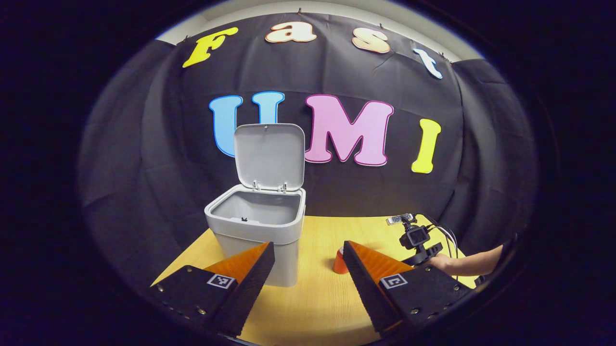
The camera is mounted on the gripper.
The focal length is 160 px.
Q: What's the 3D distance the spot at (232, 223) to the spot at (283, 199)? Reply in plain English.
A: The direct distance between the spot at (232, 223) and the spot at (283, 199) works out to 19.6 cm.
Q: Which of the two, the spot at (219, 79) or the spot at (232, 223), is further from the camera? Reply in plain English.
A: Between the spot at (232, 223) and the spot at (219, 79), the one that lies farther from the camera is the spot at (219, 79).
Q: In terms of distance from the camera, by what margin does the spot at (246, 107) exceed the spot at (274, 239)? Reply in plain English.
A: The depth gap between the spot at (274, 239) and the farther spot at (246, 107) is 26.9 cm.
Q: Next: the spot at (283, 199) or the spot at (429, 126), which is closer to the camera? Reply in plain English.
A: Of the two, the spot at (283, 199) and the spot at (429, 126), the one nearest the camera is the spot at (283, 199).
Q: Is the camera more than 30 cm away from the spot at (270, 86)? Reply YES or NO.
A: YES
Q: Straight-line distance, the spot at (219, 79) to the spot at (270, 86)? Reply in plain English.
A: The real-world distance between the spot at (219, 79) and the spot at (270, 86) is approximately 26.6 cm.
